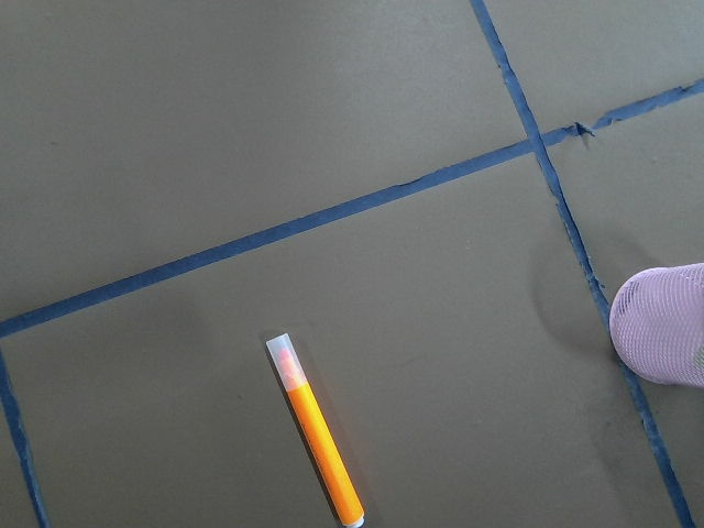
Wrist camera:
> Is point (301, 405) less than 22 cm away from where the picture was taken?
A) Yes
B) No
B)
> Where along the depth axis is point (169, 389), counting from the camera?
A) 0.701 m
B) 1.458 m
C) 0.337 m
C)
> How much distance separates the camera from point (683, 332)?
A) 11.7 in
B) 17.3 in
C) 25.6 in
A)
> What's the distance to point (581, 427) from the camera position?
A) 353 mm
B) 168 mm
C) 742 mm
A)
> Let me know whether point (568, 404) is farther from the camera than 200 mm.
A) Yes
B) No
A)
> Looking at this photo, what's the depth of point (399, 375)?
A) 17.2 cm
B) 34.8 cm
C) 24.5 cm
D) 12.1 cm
B)
